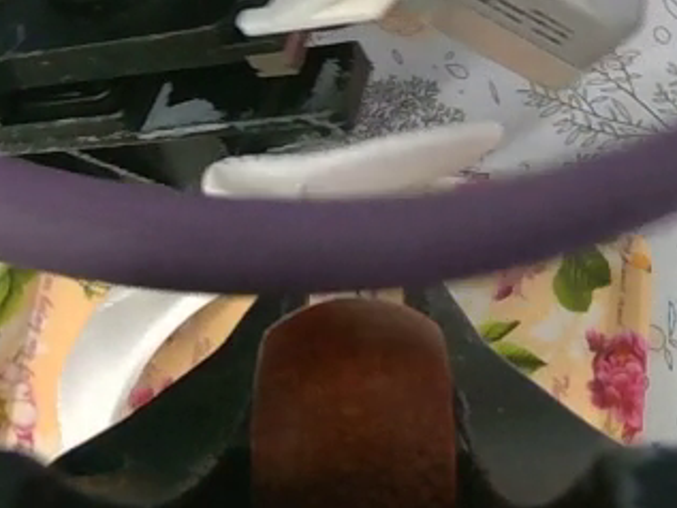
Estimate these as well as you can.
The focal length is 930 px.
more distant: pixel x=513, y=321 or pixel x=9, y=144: Pixel x=513, y=321
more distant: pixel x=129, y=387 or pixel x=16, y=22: Pixel x=129, y=387
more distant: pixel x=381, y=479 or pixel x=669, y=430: Pixel x=669, y=430
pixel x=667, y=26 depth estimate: 13 inches
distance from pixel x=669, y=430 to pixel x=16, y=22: 9 inches
